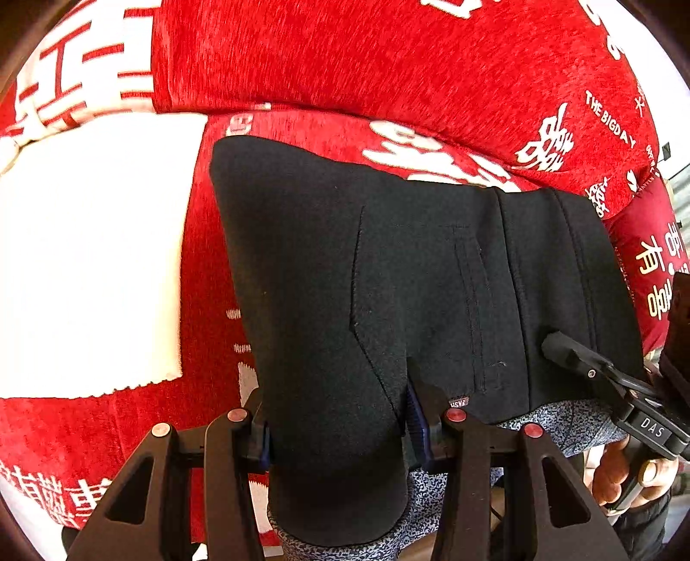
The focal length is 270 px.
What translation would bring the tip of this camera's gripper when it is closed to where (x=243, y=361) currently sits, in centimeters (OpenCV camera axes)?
(-7.1, 1.1, 3.9)

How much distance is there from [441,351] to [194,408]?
0.165 meters

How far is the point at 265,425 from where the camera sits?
7.8cm

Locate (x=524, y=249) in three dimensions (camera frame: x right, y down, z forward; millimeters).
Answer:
(118, -30, 147)

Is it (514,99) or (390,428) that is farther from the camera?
(514,99)

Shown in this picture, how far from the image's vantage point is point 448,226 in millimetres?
137

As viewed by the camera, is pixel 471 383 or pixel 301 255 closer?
pixel 301 255

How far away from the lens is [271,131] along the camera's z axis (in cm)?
27.9

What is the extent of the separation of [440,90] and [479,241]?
0.303m

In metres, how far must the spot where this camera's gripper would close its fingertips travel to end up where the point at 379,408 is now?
0.044

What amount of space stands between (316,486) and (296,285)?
7.2 cm

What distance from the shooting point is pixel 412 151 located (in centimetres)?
34.0

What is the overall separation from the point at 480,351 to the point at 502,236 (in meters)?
0.074

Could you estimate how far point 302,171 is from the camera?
0.101 metres

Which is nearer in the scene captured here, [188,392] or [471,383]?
[471,383]

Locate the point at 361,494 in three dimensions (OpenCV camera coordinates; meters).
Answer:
(0.005, 0.074, 0.078)

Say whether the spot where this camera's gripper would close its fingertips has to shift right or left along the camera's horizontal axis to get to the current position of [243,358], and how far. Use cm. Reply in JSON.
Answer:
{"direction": "left", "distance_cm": 7.1}

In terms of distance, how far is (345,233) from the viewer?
99mm

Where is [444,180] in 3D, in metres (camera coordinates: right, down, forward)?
(0.135, -0.159, 0.327)

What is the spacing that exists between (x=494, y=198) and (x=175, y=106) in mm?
399

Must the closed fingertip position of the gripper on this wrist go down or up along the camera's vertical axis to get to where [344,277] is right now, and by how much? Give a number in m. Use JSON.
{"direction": "up", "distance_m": 0.041}

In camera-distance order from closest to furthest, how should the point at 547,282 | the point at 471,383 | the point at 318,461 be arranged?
1. the point at 318,461
2. the point at 471,383
3. the point at 547,282

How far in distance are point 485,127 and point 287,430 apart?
49.0 cm

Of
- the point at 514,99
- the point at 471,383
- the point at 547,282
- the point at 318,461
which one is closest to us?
the point at 318,461

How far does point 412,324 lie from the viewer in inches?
4.78

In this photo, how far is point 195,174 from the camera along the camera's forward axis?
8.98 inches

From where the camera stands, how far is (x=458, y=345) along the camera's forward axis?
0.126 m
